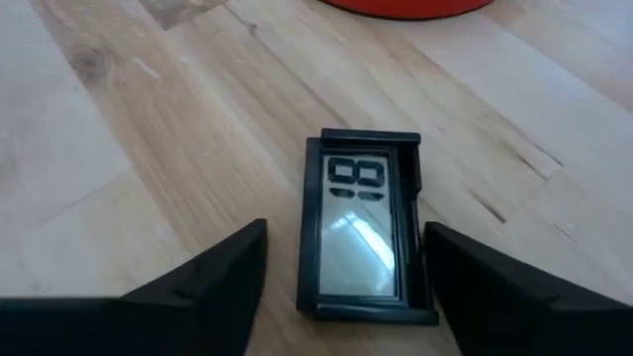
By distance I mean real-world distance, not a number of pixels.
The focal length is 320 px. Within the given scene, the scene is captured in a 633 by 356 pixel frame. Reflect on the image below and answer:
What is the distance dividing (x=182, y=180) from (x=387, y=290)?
71 millimetres

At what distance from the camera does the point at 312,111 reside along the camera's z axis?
0.377ft

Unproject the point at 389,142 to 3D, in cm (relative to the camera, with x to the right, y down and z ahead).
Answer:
(2.2, -1.1, 9.8)

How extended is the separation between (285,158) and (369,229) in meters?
0.036

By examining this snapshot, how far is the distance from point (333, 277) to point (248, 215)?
0.104 ft

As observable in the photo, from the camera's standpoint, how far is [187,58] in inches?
4.83

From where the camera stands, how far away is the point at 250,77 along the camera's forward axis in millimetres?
120

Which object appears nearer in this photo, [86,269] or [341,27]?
[86,269]

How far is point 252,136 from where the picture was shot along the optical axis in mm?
110

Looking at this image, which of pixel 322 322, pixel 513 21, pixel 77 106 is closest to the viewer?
pixel 322 322

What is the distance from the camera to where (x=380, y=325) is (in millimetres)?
88

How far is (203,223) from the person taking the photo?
0.097 meters

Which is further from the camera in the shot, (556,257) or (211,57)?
(211,57)

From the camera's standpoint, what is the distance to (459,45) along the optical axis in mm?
130

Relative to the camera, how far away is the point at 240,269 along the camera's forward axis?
0.078 m

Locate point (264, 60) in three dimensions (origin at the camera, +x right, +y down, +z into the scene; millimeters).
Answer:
(-20, -46, 123)

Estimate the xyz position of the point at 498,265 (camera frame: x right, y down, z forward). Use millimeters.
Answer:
(41, 19, 73)

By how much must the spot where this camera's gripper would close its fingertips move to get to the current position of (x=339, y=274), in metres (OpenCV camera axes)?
(-0.004, 0.008, -0.018)

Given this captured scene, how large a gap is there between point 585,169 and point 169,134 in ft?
0.468

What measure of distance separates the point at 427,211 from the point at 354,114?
42 mm

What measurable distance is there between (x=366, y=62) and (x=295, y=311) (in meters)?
0.093

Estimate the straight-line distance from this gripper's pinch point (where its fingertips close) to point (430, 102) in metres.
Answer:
0.057

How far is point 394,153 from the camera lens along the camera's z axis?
0.333 feet

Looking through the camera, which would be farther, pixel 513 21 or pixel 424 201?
pixel 513 21

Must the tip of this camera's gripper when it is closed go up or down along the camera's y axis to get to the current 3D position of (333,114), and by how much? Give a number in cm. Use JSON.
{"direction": "up", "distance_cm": 4.2}

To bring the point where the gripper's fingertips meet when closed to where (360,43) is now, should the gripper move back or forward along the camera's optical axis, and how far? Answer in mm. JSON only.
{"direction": "forward", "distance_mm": 19}

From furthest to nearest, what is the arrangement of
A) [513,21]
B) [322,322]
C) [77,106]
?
1. [513,21]
2. [77,106]
3. [322,322]
